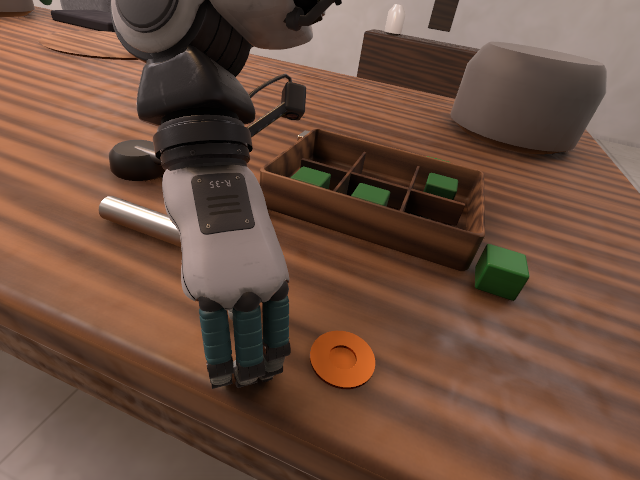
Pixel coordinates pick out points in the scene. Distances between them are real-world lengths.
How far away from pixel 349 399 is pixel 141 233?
291 mm

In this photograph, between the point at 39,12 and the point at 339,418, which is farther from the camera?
the point at 39,12

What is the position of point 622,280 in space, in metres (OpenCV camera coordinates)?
(0.385, 0.052, 0.457)

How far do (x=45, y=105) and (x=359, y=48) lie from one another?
439.1 centimetres

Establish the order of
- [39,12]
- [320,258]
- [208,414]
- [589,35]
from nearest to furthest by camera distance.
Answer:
[208,414] → [320,258] → [39,12] → [589,35]

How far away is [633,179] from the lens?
3.092 m

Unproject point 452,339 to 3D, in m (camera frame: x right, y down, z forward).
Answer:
(0.126, 0.094, 0.340)

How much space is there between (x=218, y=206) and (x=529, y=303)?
1.160 feet

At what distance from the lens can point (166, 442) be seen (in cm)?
95.1

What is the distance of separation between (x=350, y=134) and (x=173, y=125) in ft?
1.910

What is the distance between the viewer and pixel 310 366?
297 millimetres

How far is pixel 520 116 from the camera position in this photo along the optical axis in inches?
29.72

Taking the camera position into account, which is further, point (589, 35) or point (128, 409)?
point (589, 35)

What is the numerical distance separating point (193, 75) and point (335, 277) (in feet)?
0.793

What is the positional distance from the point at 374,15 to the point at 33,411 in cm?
464.8

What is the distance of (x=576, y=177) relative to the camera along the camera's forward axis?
2.407 feet

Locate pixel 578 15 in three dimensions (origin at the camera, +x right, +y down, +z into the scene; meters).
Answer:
(2.558, -2.222, 3.552)

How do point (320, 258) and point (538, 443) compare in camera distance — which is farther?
point (320, 258)

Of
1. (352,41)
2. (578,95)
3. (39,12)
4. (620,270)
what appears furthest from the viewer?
(352,41)

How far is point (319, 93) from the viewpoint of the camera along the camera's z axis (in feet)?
3.290

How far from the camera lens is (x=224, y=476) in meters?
0.905

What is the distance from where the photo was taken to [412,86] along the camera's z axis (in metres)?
3.450

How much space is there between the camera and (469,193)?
0.568 m
